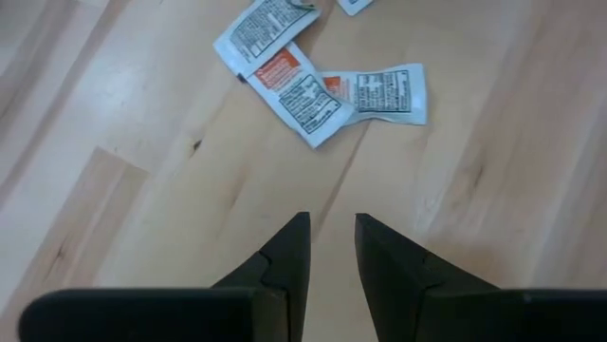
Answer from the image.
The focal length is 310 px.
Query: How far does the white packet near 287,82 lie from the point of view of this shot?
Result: Seen from the camera, the white packet near 287,82 lies at a depth of 6.1 in.
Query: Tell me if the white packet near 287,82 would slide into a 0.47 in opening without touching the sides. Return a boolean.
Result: false
